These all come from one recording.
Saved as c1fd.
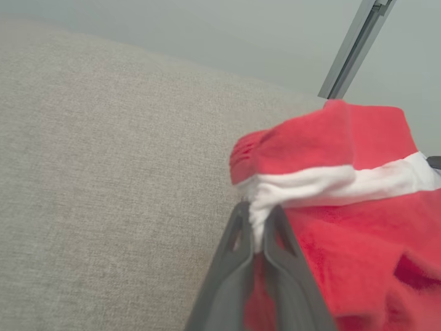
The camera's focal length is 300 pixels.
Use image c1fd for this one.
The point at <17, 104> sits 23 cm from the camera.
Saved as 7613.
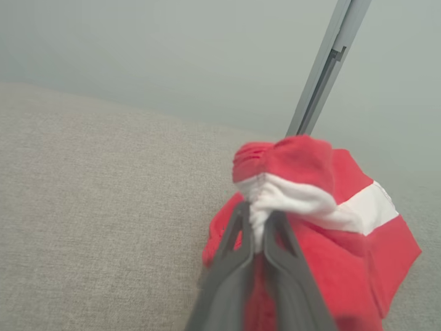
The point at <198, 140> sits 38 cm from the camera.
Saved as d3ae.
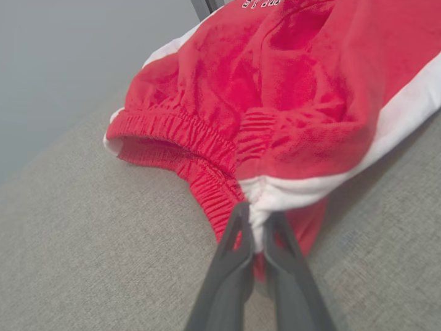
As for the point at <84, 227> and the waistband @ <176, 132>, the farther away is the point at <84, 227>.
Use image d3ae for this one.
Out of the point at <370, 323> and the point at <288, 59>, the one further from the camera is the point at <288, 59>.
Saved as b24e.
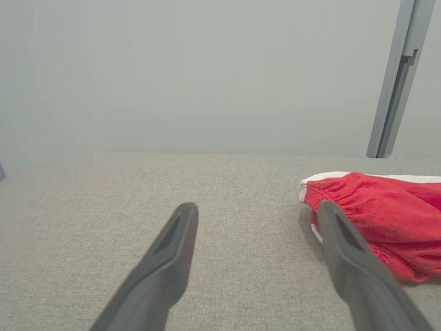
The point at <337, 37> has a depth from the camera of 64 cm.
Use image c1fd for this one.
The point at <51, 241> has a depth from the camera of 16 cm.
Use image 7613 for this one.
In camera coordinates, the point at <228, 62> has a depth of 68 cm.
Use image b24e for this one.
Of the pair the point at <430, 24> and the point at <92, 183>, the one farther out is the point at <430, 24>.
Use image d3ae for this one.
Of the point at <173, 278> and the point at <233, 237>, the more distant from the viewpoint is the point at <173, 278>.
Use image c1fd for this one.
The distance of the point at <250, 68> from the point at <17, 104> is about 53 cm.
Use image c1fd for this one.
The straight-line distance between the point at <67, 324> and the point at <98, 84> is 21 cm.
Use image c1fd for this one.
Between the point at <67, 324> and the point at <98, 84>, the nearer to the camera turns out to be the point at <67, 324>.
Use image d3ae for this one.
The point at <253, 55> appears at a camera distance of 19 cm.
